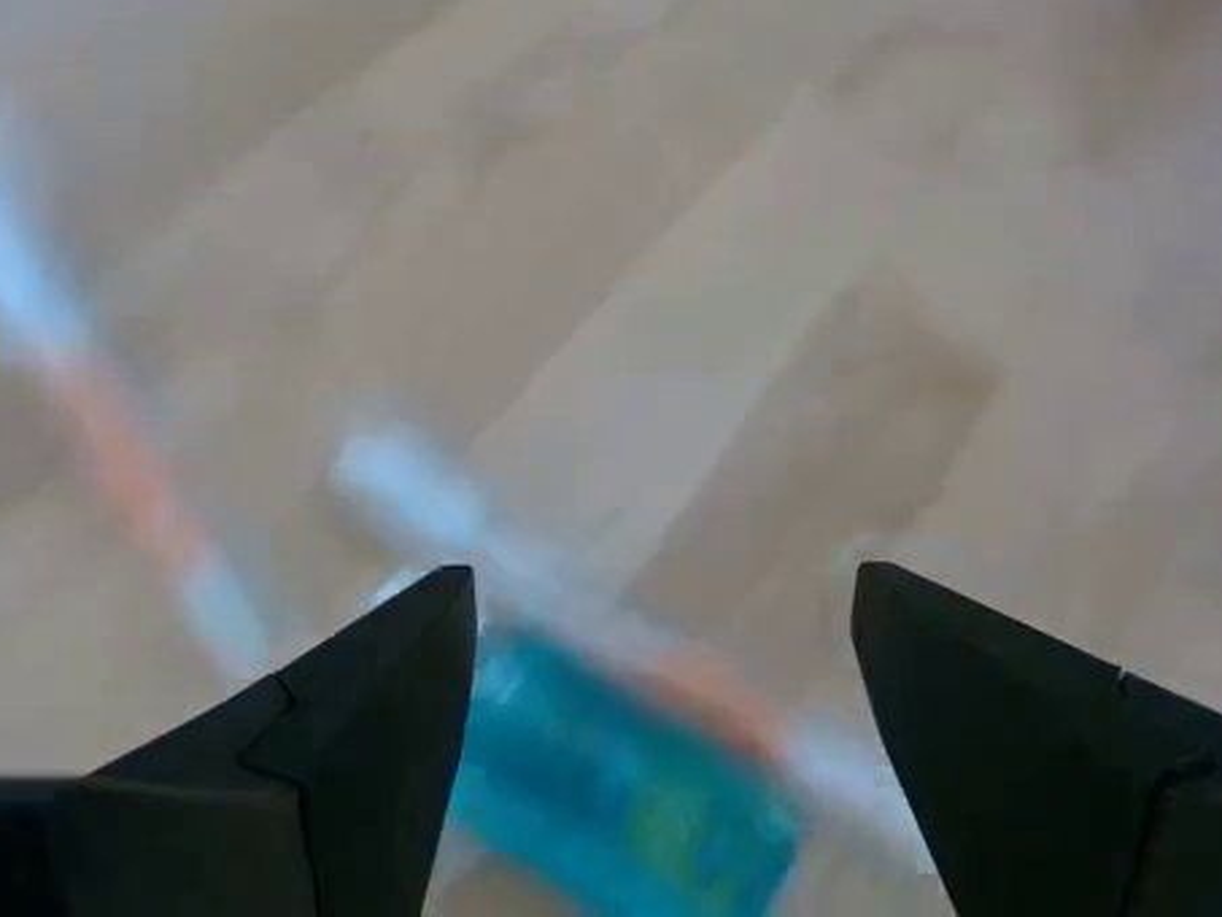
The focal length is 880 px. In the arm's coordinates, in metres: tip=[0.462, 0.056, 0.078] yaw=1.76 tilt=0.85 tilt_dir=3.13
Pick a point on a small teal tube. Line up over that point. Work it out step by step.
Small teal tube: pixel (600, 767)
Going straight down, the gripper lands at: (542, 710)
Error right in the image ~ 0.012 m
Error up in the image ~ -0.011 m
Image right, in the arm's axes = (cos(yaw), sin(yaw)) = (cos(1.76), sin(1.76)) = (-0.188, 0.982)
Image up, in the arm's axes = (-sin(yaw), cos(yaw)) = (-0.982, -0.188)
Move = error right * image right + error up * image up = 0.012 * (-0.188, 0.982) + (-0.011) * (-0.982, -0.188) = (0.009, 0.014) m
New position = tip + move = (0.462, 0.056) + (0.009, 0.014) = (0.471, 0.070) m
Length of the move = sqrt(0.009**2 + 0.014**2) = 0.017 m
Lined up already (within 0.02 m)? 0.017 < 0.02, so yes
